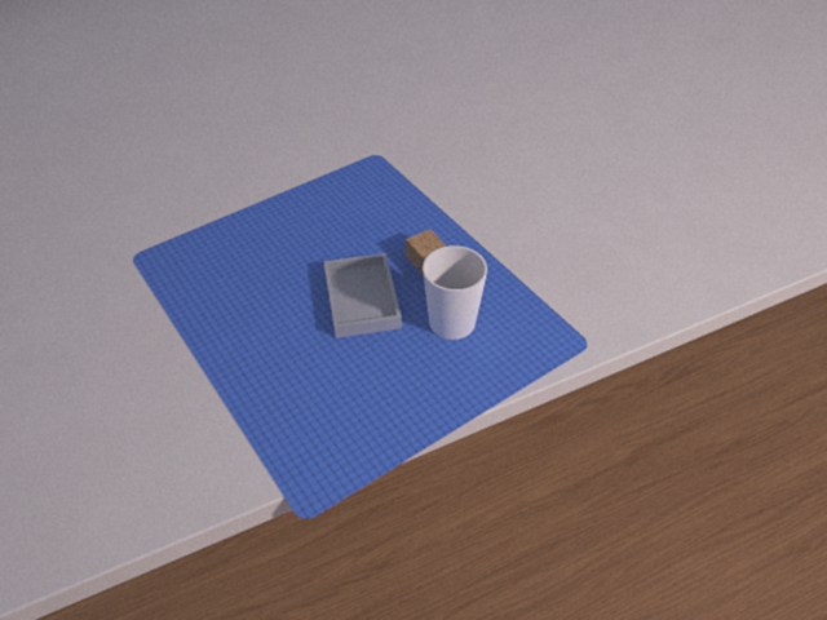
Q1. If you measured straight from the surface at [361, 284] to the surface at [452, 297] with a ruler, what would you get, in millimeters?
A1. approximately 147 mm

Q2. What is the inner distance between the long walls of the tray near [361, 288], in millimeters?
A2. approximately 64 mm

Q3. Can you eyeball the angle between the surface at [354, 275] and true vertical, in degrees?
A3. approximately 89°

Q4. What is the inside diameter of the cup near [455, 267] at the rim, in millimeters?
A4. approximately 61 mm

